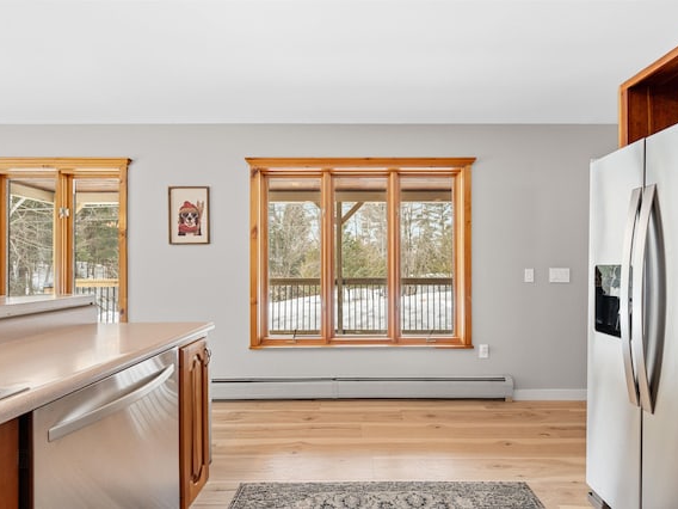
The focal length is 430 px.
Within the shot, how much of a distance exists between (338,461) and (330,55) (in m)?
2.47

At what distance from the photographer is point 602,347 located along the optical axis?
1.96m

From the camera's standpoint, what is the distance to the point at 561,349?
12.5 ft

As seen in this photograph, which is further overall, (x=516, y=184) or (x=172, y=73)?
(x=516, y=184)

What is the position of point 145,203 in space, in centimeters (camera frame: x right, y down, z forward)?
(-172, -45, 378)

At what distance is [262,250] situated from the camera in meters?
3.87

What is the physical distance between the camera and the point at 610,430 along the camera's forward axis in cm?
191

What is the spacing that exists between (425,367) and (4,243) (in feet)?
12.8

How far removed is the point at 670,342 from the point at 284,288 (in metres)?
2.94

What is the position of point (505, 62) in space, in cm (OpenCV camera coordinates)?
(104, -119, 271)

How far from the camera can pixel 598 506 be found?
2.03 metres

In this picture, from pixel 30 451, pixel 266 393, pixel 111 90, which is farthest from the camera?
pixel 266 393

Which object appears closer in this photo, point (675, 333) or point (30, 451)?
point (30, 451)

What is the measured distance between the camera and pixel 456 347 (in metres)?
3.80

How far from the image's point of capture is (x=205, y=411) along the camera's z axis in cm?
225

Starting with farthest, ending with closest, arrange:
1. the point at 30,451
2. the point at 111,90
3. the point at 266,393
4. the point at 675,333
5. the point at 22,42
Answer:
the point at 266,393 → the point at 111,90 → the point at 22,42 → the point at 675,333 → the point at 30,451

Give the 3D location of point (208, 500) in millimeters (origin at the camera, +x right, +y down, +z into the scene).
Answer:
(-679, 1273, 2221)

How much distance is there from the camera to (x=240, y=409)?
3.55 metres

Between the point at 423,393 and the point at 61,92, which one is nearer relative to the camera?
the point at 61,92

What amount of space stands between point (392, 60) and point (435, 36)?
335mm

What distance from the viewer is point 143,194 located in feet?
12.4

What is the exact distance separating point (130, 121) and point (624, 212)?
369 cm

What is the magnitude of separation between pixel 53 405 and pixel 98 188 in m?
3.34
